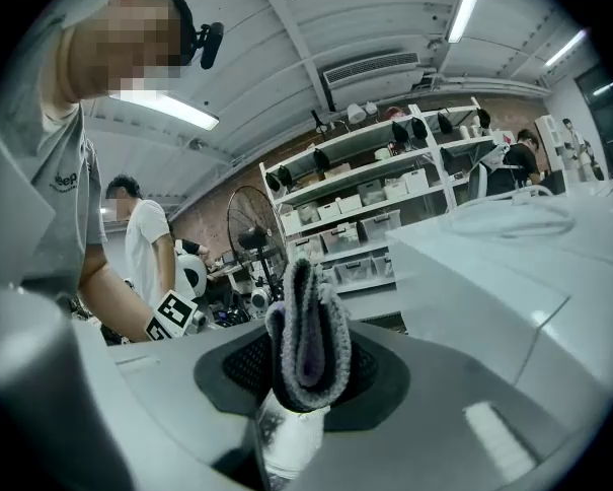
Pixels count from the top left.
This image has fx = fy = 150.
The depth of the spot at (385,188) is 142 centimeters.
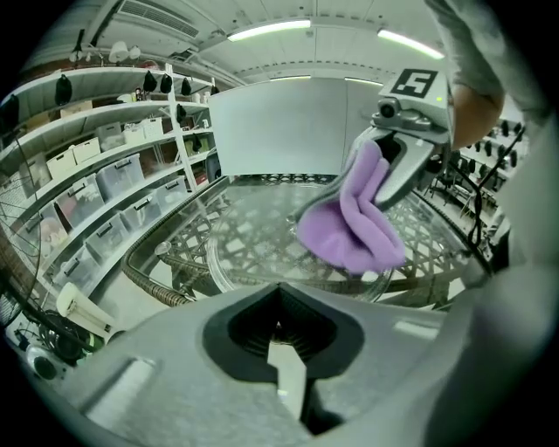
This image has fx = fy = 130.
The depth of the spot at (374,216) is 10 centimeters.
